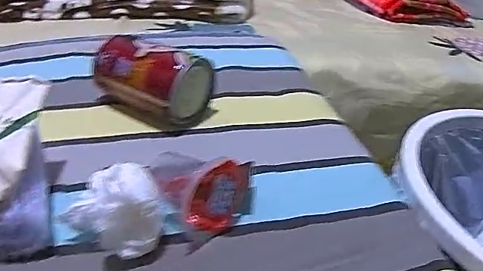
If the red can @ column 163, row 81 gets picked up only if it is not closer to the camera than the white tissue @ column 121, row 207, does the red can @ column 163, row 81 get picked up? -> Yes
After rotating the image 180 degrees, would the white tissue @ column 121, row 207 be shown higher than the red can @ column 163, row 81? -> Yes
